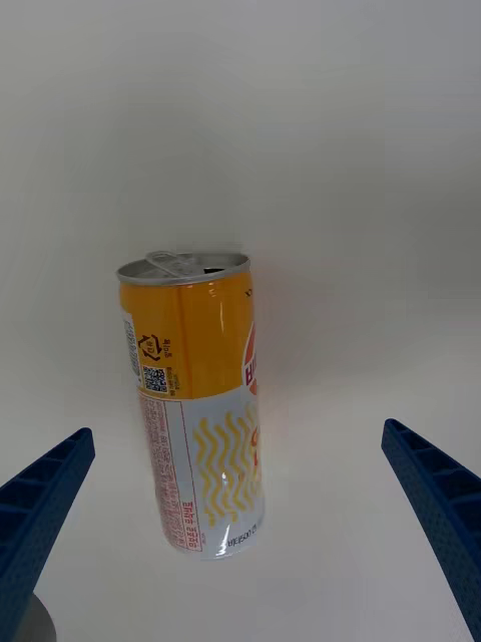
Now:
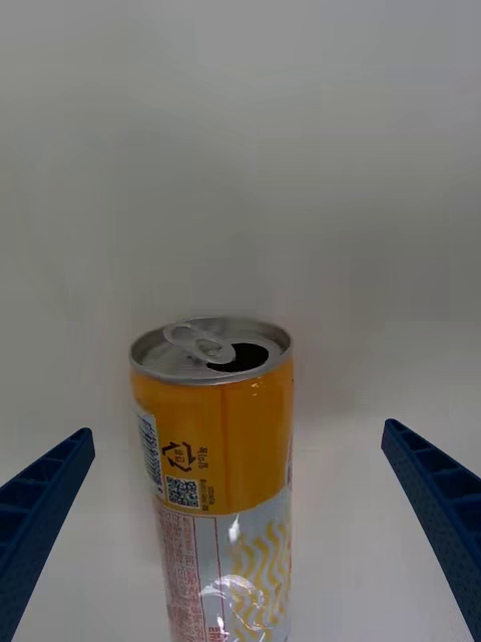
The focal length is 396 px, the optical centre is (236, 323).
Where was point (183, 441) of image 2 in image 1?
[152, 334]
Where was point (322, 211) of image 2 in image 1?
[282, 153]
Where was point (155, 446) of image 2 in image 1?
[134, 341]
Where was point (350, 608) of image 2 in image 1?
[327, 525]
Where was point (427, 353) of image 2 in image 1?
[383, 282]
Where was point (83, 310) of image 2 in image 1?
[94, 247]
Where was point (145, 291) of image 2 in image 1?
[141, 229]
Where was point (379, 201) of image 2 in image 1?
[331, 142]
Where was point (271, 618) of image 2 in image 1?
[235, 501]
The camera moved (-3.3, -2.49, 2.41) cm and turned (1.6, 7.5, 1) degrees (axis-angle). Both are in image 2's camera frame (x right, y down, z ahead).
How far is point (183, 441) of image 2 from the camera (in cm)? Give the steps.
In image 1: (152, 334)
Lens distortion: small
Without the rotation = (152, 334) rotated by (-1.6, -7.5, -1) degrees = (96, 348)
Shift in y = 348 - 441 = -93 px
Pixels from centre = 348 - 323 = 25 px
Depth = (focal length · move down - pixels from centre · move ahead) / shift = (396 · (-2.49) - 25 · 2.41) / (-93) = (-986.04 - 60.25) / (-93) = -1046.29 / (-93) = 11.3 cm
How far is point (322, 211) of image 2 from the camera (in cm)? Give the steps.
In image 1: (282, 153)
Lens distortion: small
Without the rotation = (282, 153) rotated by (-1.6, -7.5, -1) degrees = (227, 167)
Shift in x = 227 - 322 = -95 px
Pixels from centre = 227 - 236 = -9 px
Depth = (focal length · move right - pixels from centre · move ahead) / shift = (396 · (-3.3) - (-9) · 2.41) / (-95) = (-1306.8 - (-21.69)) / (-95) = -1285.11 / (-95) = 13.5 cm
